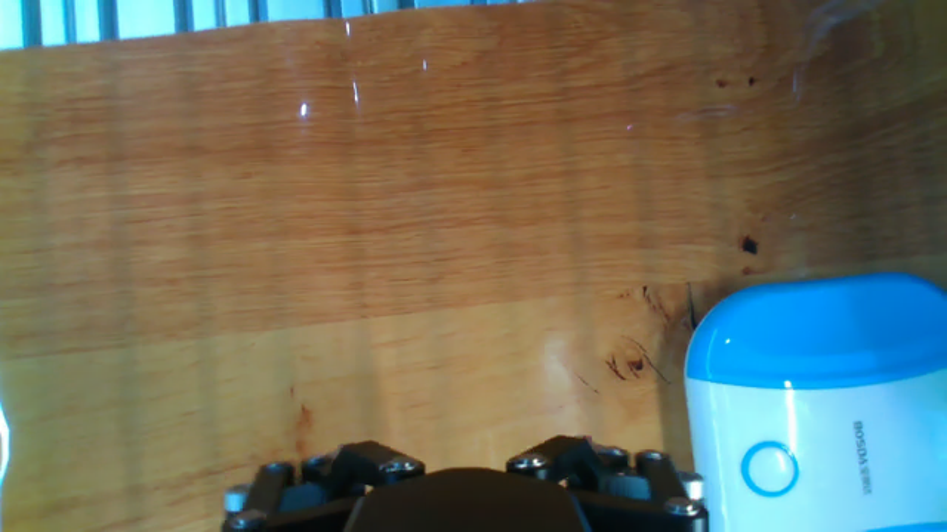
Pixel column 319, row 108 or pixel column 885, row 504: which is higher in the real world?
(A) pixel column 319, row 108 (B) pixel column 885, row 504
B

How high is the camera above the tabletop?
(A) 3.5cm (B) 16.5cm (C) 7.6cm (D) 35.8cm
D

